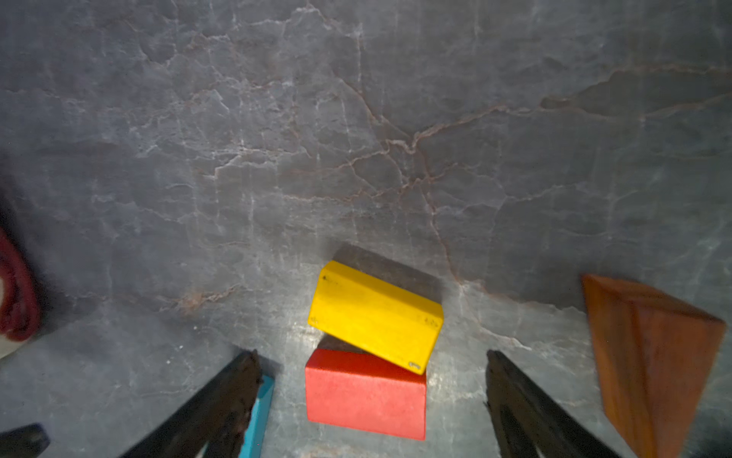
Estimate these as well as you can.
<question>From the image, estimate how long the yellow block @ (372,313) really is.</question>
<answer>5.9 centimeters.</answer>
<question>Say which is nearer to the lens: the teal bar @ (260,426) or the yellow block @ (372,313).</question>
<answer>The yellow block is nearer the lens.</answer>
